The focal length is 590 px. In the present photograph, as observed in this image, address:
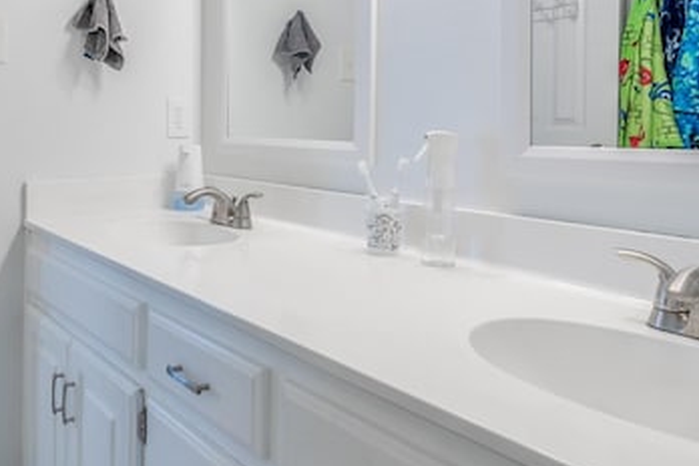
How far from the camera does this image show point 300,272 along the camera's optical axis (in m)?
1.11

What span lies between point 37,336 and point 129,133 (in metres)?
0.64

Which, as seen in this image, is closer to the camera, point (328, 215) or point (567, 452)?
point (567, 452)

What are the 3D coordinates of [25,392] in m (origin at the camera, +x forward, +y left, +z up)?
(1.60, 0.90, -0.44)

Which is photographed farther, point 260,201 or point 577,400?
point 260,201

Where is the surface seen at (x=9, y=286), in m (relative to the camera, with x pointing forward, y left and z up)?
(1.56, 0.95, -0.15)

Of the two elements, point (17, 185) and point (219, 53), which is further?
point (219, 53)

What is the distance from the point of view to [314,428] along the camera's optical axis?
748 mm

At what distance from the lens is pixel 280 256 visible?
1247 mm

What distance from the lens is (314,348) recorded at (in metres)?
0.72

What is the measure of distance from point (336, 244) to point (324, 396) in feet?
2.23

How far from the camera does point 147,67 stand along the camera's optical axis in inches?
69.1

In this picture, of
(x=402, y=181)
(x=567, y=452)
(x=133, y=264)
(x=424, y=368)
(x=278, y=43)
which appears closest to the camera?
(x=567, y=452)

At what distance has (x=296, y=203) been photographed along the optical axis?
1.58 m

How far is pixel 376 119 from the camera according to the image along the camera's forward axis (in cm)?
138

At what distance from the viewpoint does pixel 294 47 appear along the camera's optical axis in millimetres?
1581

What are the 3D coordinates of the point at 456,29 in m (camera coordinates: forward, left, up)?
(1.20, -0.21, 0.41)

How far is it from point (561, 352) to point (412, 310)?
0.20m

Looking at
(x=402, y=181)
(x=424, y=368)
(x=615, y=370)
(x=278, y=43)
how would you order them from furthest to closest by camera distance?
(x=278, y=43)
(x=402, y=181)
(x=615, y=370)
(x=424, y=368)

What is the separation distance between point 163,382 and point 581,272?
0.72 meters

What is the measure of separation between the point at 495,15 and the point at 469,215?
1.26 feet

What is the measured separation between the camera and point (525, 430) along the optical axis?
1.83ft

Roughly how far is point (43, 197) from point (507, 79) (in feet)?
4.10
